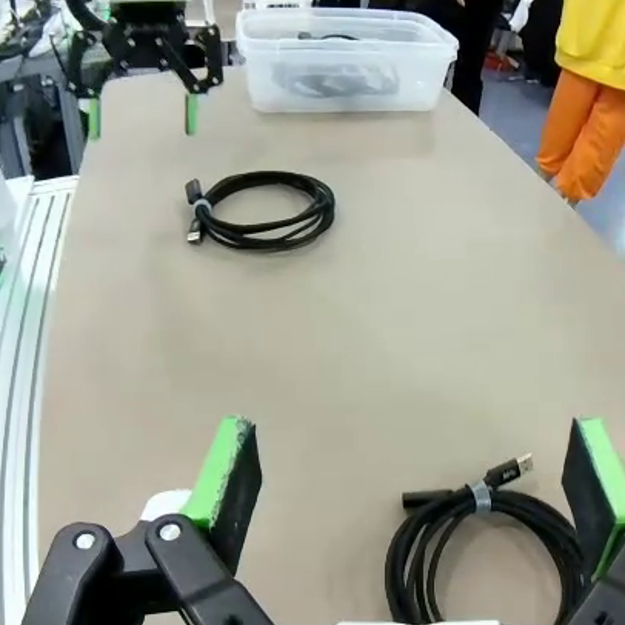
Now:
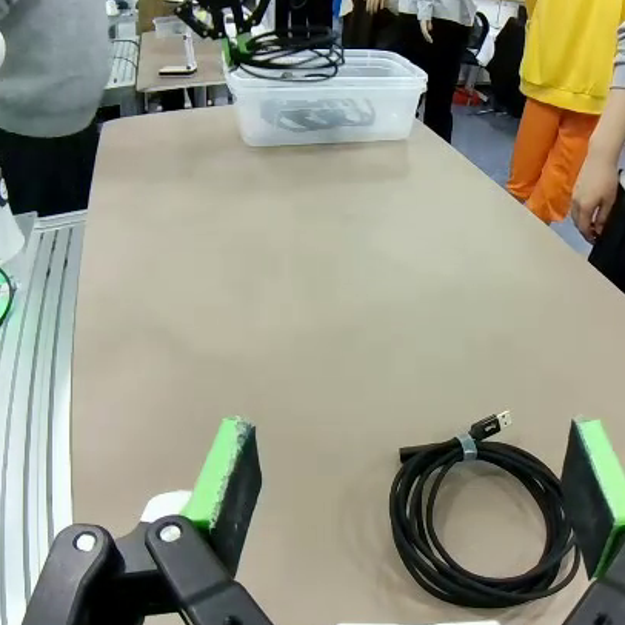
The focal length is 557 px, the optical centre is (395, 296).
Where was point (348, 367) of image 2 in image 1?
[350, 384]
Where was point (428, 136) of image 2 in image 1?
[456, 107]
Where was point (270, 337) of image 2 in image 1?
[263, 343]
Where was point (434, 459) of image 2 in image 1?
[442, 512]
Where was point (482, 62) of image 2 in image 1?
[515, 27]
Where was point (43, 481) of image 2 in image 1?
[20, 479]
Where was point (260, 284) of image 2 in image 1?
[258, 275]
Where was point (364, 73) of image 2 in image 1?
[389, 36]
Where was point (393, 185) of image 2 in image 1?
[415, 162]
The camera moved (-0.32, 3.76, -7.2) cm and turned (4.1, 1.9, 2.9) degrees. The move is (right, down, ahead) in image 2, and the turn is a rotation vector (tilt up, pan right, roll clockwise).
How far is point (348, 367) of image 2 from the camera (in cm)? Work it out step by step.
Same point in image 1: (350, 384)
Lens distortion: small
Without the rotation = (350, 384) rotated by (-4.1, -1.9, -2.9) degrees = (336, 428)
Parallax in y = 428 − 367 = 61 px
Pixels from centre = 428 − 296 = 132 px
Depth = (focal length × move down − pixels from centre × move ahead) / parallax = (557 × 3.76 − 132 × (-7.2)) / 61 = (2094.32 − (-950.4)) / 61 = 3044.72 / 61 = 49.9 cm
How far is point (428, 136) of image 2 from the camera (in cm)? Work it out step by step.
Same point in image 1: (456, 107)
Lens distortion: too large to triangulate
Depth by eye ≈ 97.9 cm
